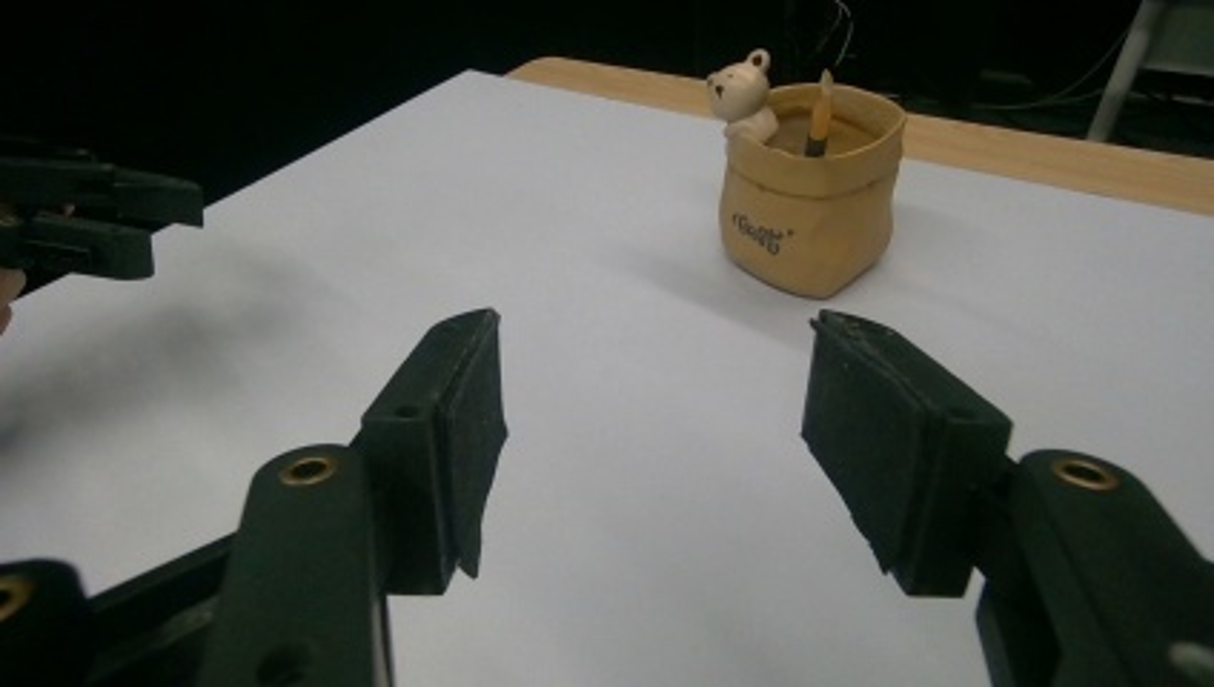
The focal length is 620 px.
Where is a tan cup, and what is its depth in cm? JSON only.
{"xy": [805, 207], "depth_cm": 27.1}
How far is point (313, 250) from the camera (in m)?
0.433
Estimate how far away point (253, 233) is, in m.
0.467
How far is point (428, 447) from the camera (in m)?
0.073
